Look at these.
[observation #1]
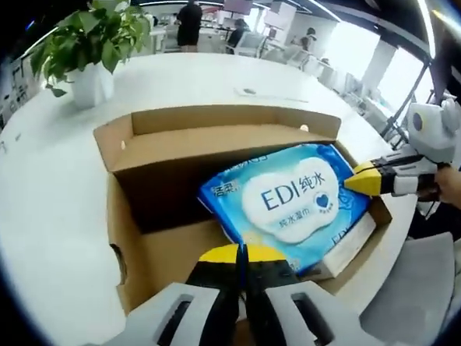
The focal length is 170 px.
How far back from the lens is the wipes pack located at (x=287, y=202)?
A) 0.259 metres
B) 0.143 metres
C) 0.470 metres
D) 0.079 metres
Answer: B)
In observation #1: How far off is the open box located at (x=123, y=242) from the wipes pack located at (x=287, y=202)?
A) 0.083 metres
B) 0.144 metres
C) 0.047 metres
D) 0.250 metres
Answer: B)
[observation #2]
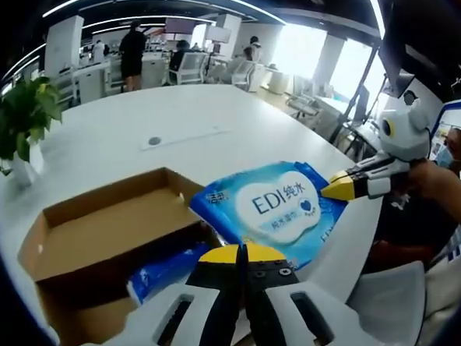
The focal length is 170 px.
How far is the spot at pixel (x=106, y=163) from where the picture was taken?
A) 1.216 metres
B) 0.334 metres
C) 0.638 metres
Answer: B)
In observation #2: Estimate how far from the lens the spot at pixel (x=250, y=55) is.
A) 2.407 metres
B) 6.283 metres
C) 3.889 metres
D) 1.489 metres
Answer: A)
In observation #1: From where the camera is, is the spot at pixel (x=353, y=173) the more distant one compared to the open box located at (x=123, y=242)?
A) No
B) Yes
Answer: B)
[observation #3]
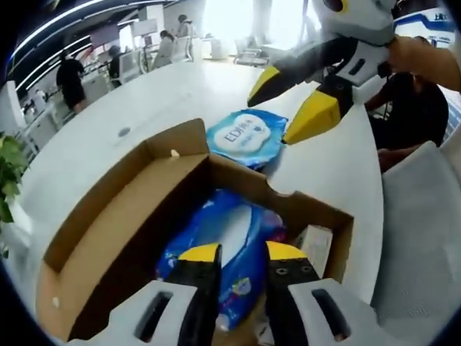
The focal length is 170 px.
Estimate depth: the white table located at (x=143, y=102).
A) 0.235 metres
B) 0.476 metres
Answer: B)
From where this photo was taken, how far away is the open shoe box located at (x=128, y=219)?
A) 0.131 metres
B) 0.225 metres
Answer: A)
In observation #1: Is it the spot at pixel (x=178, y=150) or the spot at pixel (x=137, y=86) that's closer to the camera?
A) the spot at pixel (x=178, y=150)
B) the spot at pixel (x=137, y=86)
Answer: A)
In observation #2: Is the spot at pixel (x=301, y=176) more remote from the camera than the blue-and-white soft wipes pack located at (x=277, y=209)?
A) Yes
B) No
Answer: A)
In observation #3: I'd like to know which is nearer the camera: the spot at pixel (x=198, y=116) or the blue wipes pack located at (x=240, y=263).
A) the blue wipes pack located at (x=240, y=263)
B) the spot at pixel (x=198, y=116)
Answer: A)
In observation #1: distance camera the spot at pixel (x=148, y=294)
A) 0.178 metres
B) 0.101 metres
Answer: B)
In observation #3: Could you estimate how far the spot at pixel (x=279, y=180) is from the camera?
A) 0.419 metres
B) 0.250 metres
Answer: B)
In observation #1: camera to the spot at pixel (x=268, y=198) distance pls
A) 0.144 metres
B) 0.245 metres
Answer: A)
